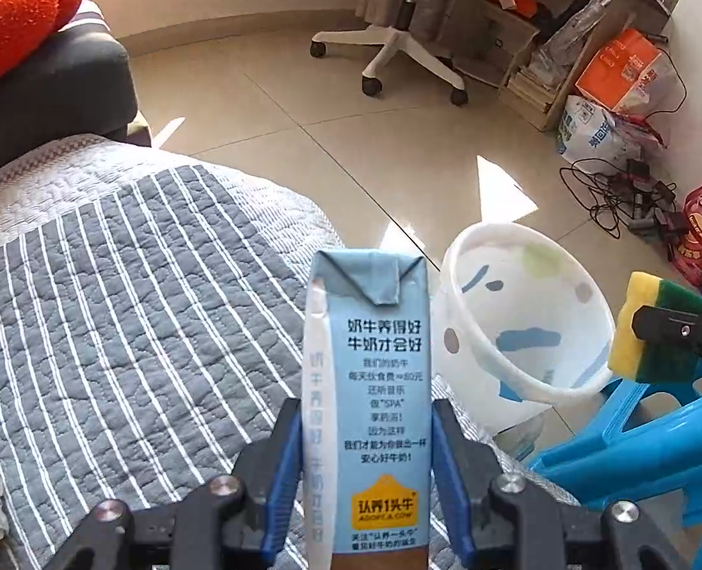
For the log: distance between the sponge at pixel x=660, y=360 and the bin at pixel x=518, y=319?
10.8 inches.
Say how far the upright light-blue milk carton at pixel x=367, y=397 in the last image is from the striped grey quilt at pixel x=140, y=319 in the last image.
9.4 inches.
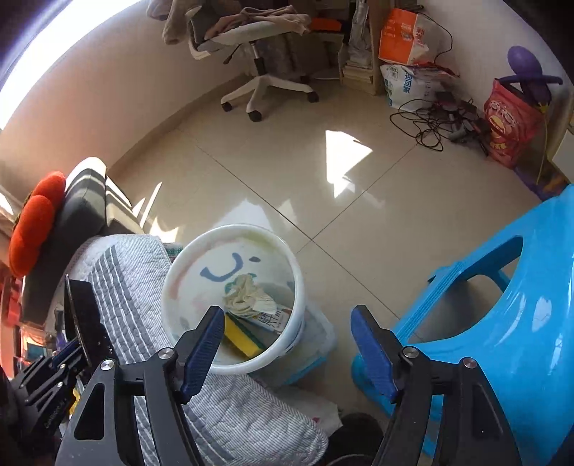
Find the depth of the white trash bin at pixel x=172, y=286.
10.6 inches.
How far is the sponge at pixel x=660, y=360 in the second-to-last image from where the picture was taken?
6.5 inches.
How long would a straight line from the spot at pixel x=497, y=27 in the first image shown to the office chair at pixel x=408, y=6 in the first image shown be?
26.5 inches.
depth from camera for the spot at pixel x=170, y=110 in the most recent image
45.1 inches.
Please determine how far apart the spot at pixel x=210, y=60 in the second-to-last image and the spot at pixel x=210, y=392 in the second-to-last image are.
49.7 inches.
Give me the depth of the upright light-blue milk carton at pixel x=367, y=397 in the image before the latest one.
4.0 inches.
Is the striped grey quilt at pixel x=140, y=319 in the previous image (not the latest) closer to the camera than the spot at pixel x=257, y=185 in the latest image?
Yes.
